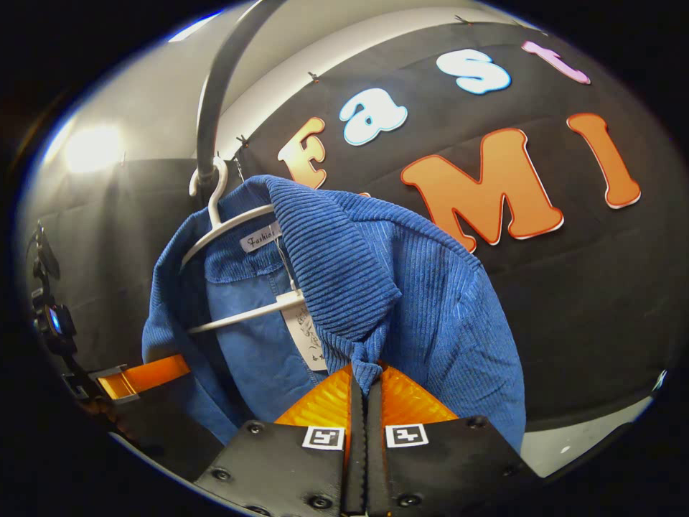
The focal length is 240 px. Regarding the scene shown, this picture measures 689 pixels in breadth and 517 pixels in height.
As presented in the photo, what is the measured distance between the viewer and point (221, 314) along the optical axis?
0.233 meters

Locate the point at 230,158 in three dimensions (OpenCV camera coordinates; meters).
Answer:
(-0.714, -0.702, 1.175)

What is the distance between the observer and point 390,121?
2.000 ft

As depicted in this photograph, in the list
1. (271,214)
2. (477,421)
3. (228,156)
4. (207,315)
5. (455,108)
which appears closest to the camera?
(477,421)

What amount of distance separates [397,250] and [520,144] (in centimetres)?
57.7

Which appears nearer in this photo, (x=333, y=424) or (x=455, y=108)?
(x=333, y=424)

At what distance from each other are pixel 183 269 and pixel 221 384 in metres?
0.170

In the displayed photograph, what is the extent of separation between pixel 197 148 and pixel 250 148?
1.125 meters

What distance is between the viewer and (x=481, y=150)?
0.464 m

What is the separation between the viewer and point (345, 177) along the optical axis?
2.445 ft

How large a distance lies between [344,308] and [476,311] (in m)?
0.088

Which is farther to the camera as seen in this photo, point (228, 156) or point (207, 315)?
point (228, 156)

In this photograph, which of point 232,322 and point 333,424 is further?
point 232,322

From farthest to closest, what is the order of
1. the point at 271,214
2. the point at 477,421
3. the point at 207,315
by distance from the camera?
the point at 207,315, the point at 271,214, the point at 477,421

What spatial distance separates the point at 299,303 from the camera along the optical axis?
202 millimetres

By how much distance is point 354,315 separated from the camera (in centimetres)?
13.2

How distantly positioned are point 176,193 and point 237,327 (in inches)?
39.66

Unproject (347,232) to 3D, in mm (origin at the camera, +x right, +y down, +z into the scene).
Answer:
(1, -19, 145)

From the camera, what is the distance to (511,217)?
459 millimetres

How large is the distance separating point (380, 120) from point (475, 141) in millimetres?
327

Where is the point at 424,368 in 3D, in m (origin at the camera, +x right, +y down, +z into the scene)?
(0.056, 0.089, 0.139)

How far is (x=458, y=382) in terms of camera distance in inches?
4.69

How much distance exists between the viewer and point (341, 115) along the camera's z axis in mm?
713
